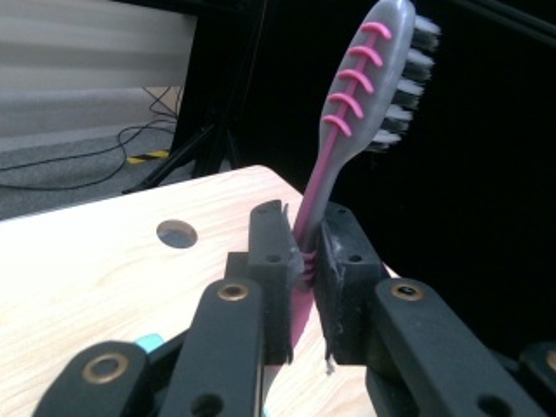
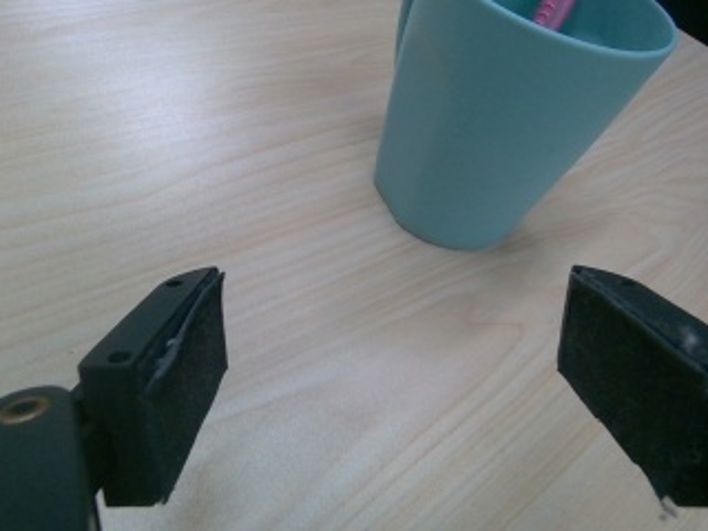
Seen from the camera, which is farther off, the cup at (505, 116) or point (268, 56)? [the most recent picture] It's point (268, 56).
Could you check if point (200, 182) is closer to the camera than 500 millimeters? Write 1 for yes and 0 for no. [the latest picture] 1
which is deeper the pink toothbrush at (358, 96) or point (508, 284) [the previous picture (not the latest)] Point (508, 284) is further away.
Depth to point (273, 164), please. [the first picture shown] That's 1437 millimeters.
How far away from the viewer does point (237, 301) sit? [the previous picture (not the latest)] About 69 millimeters.
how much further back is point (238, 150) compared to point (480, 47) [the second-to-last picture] It's 628 millimeters farther away.
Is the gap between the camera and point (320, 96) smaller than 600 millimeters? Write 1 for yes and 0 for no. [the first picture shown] 0
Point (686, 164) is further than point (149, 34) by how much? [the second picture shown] Looks like 55 millimeters.
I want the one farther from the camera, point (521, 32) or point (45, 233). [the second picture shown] The more distant is point (45, 233).
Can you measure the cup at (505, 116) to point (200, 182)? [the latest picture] Somewhere around 124 millimeters.
